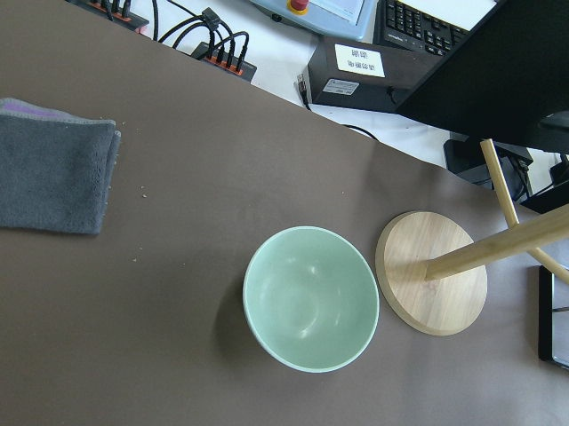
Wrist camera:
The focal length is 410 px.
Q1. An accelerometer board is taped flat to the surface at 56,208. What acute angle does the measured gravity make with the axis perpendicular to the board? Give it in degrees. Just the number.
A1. 4

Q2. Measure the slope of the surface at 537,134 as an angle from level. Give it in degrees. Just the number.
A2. 89

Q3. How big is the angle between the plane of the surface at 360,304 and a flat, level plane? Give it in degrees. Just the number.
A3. 54

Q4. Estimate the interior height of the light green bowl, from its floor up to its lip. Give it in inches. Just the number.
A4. 1.8

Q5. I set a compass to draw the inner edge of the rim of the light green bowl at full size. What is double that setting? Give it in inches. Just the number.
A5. 4.9

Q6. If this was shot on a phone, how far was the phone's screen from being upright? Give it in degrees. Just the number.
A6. 62

